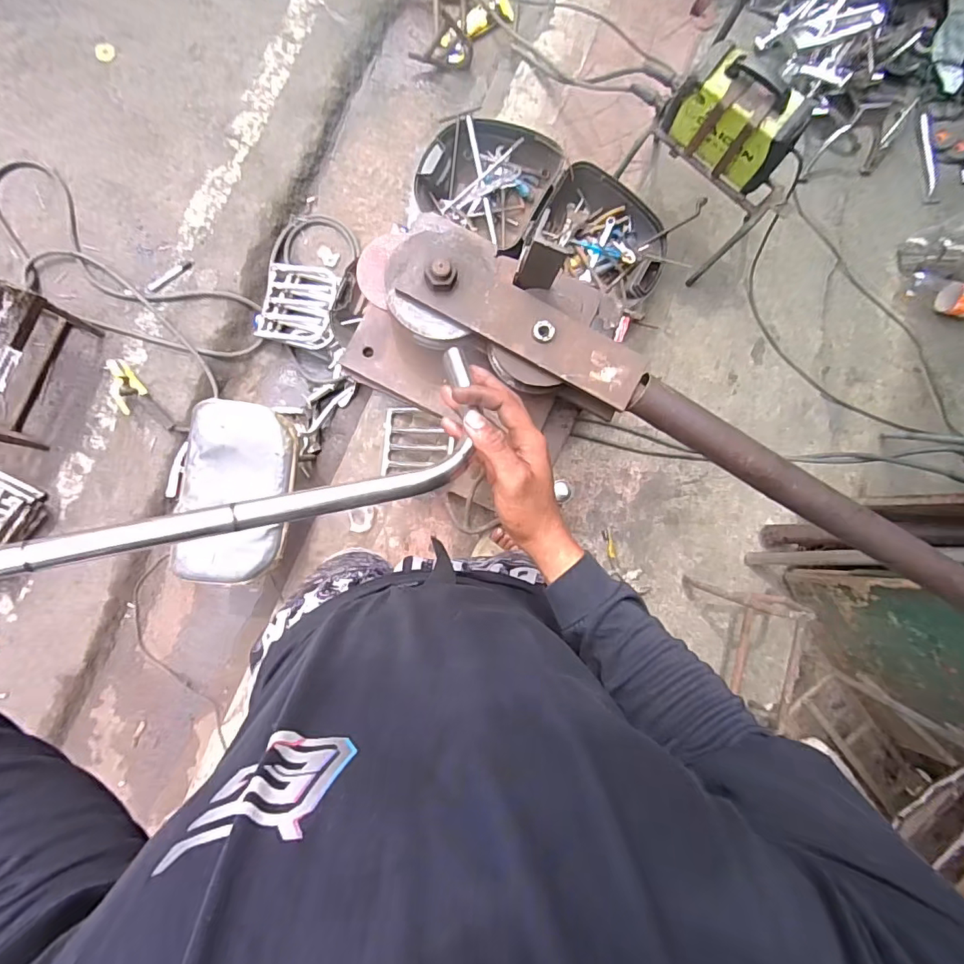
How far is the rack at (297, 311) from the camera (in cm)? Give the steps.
Edge pixels: (306, 265), (295, 348)
Real span: about 26.1 cm
Apparent span = sqrt((306 - 295)^2 + (348 - 265)^2) = 84 px
Focal length: about 510 px
Depth = focal length * real span / apparent span = 510 * 26.1 / 84 = 158.5 cm
